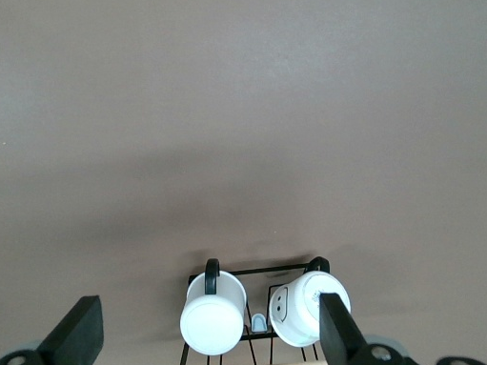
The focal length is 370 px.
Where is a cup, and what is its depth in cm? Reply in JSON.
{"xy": [213, 312], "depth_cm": 48.9}
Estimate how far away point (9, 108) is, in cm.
59.0
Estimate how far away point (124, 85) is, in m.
0.58
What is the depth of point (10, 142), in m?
0.60
